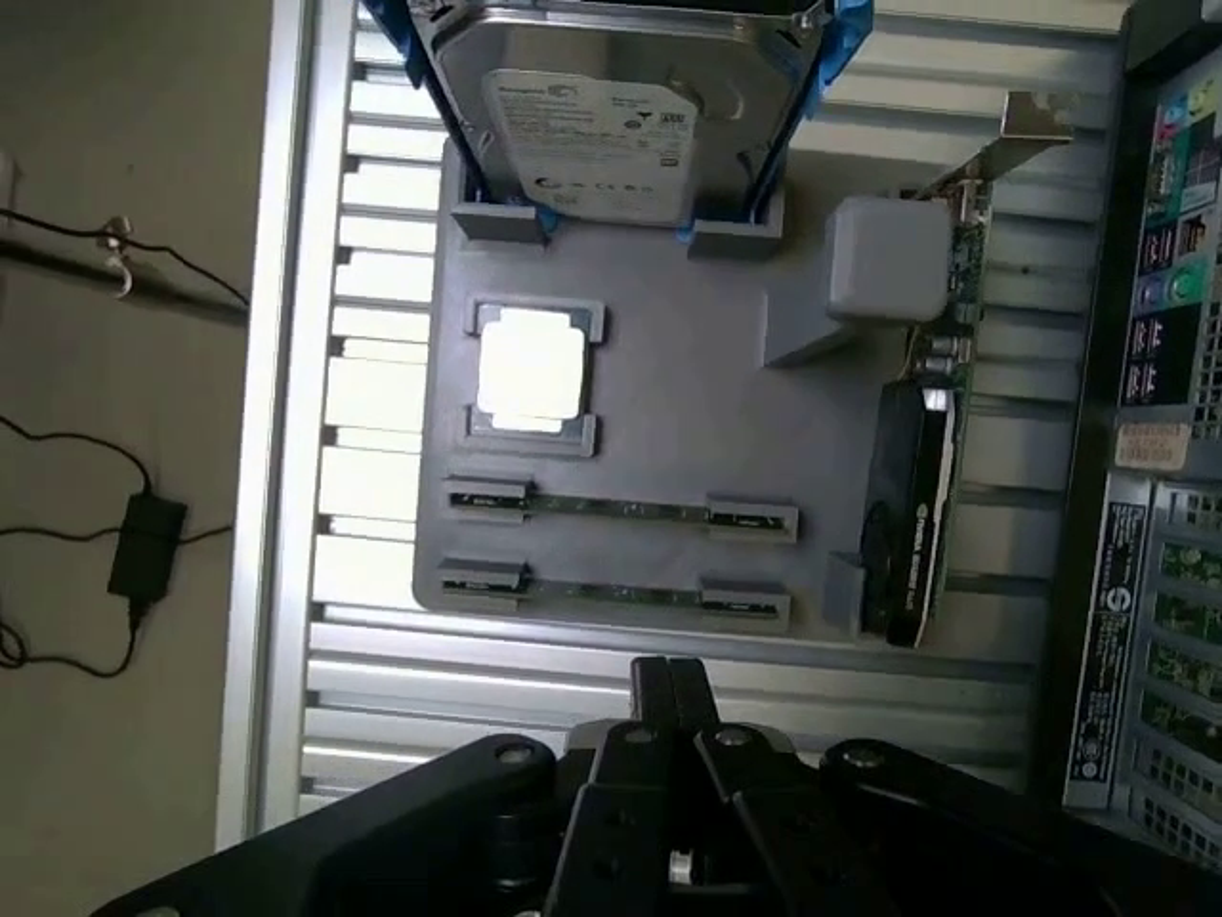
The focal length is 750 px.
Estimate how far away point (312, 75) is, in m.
0.331
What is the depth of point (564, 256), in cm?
31.8
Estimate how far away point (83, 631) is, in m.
1.260
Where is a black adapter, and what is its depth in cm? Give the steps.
Location: (149, 533)
Opposite edges: (132, 605), (159, 498)
Apparent size = √((159 - 132)² + (605 - 498)²) = 110 px
Physical size ≈ 18.7 cm
Distance = focal length × physical size / apparent size = 750 × 18.7 / 110 = 127.5 cm
